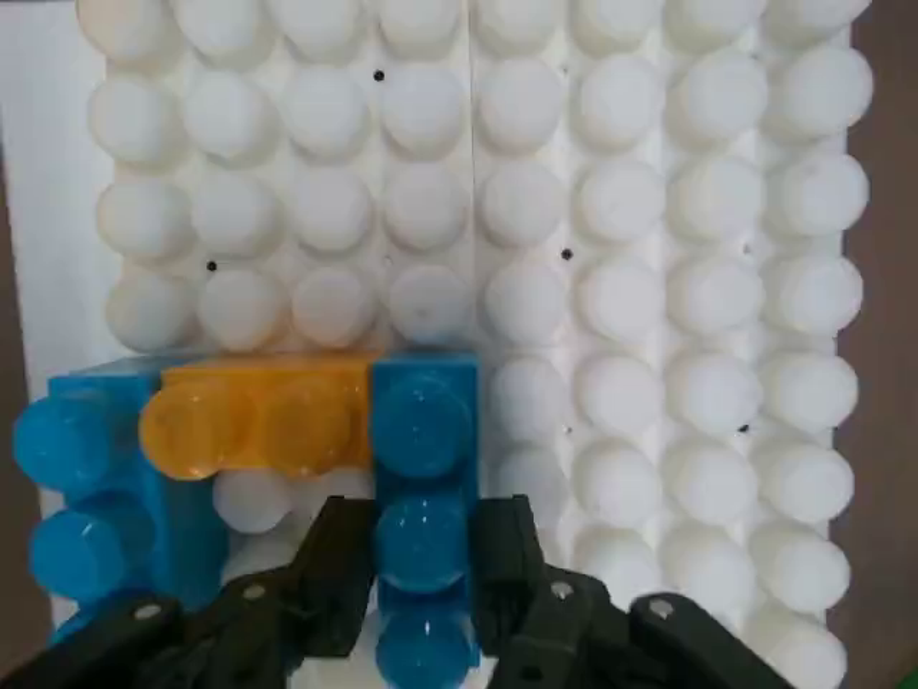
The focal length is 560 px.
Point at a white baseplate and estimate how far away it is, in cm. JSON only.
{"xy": [604, 194], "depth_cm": 17.5}
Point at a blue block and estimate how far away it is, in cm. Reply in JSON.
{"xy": [135, 530], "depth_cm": 15.5}
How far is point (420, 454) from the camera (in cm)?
14.3
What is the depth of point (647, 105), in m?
0.173
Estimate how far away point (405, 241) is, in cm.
18.1
